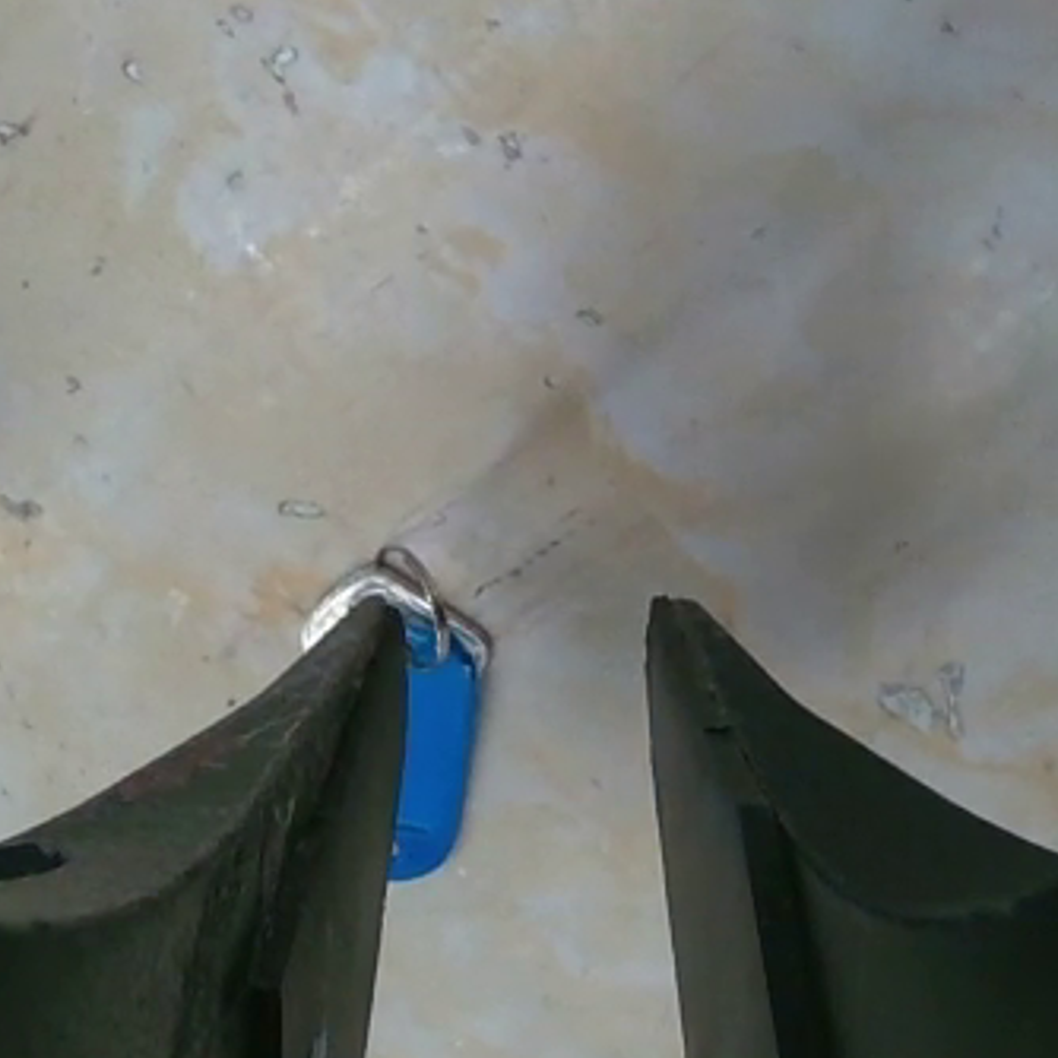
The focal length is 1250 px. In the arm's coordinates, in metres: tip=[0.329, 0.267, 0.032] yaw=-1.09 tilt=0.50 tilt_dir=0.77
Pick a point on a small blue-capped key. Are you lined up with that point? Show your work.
Small blue-capped key: at (448, 644)
Spot straight below the gripper: (554, 553)
Error right in the picture ≈ -0.015 m
Error up in the picture ≈ -0.016 m
Picture right, in the arm's axes = (cos(yaw), sin(yaw)) = (cos(-1.09), sin(-1.09)) = (0.462, -0.887)
Picture up, in the arm's axes = (-sin(yaw), cos(yaw)) = (0.887, 0.462)
Move = error right × picture right + error up × picture up = -0.015 × (0.462, -0.887) + (-0.016) × (0.887, 0.462) = (-0.021, 0.006) m
Target = tip + move = (0.329, 0.267) + (-0.021, 0.006) = (0.308, 0.273) m
Distance to move = √((-0.021)² + 0.006²) = 0.022 m
Lined up (within 0.02 m)? 0.022 ≥ 0.02, so no
